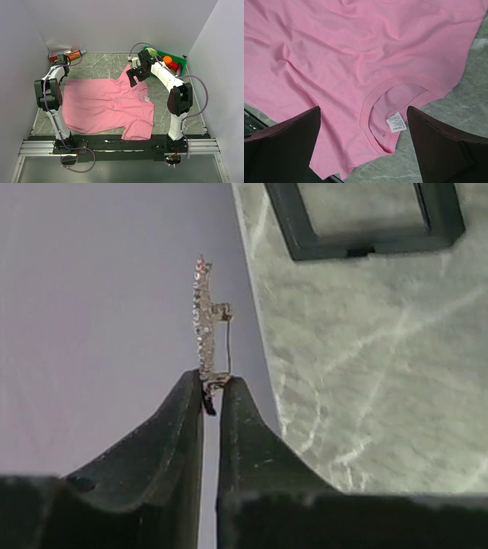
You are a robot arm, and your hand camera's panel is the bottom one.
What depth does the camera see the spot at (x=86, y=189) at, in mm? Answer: around 219 mm
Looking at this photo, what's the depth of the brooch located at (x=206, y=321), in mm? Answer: around 136 mm
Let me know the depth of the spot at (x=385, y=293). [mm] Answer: around 200 mm
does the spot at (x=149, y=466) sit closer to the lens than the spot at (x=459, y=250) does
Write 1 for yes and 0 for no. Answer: 1
